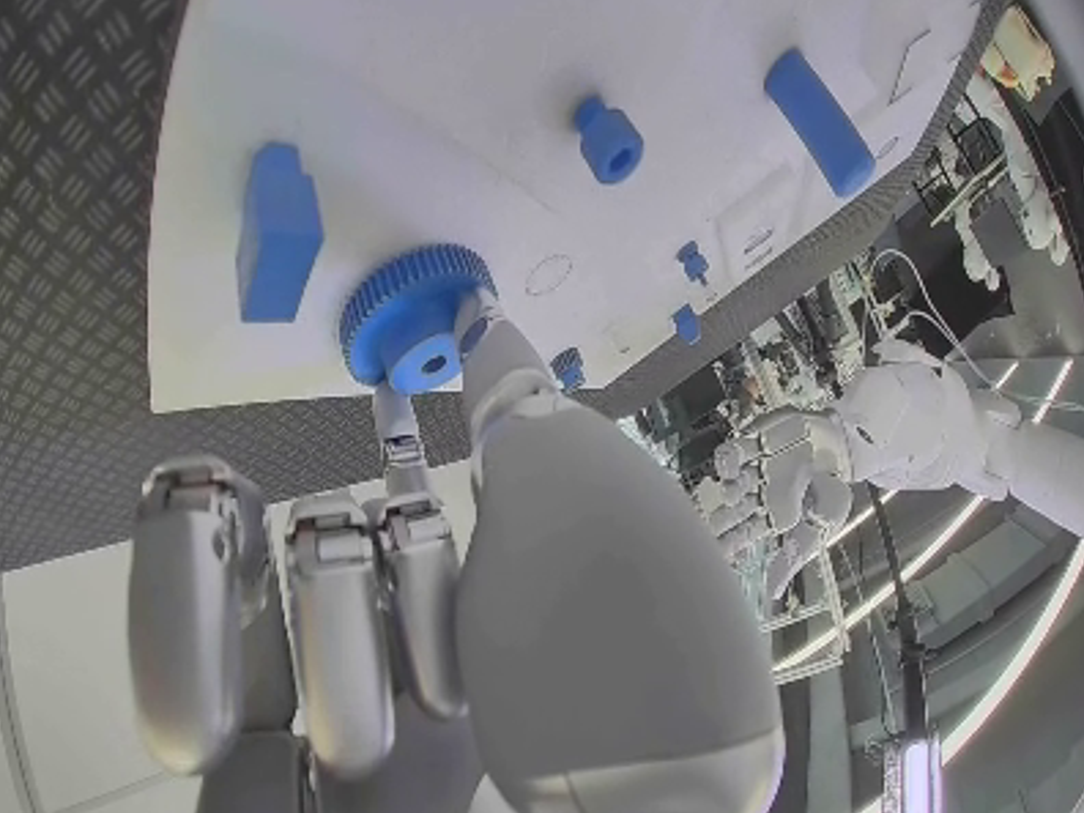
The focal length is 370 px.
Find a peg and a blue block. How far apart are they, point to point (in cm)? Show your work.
Peg: at (603, 140), depth ≈ 6.9 cm
Blue block: at (277, 228), depth ≈ 5.3 cm
Offset across the image ≈ 6.6 cm
Depth offset = 6.9 - 5.3 = 1.6 cm
Total distance = √(offset across the image² + depth offset²) = √(6.6² + 1.6²) = 6.8 cm
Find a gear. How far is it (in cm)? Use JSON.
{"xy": [420, 316], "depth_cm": 11.6}
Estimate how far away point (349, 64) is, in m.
0.053
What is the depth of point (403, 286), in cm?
10.5
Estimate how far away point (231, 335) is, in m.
0.098
